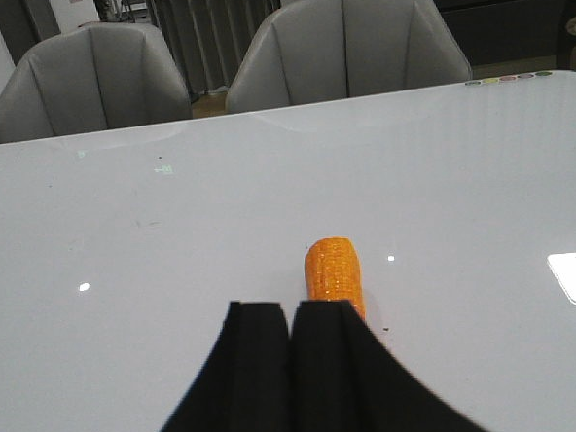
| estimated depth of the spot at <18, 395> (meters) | 0.352 |
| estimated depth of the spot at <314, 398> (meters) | 0.085 |
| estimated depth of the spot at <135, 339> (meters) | 0.387 |
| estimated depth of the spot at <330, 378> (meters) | 0.090 |
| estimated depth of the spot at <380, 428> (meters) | 0.071 |
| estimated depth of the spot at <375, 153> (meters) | 0.639 |
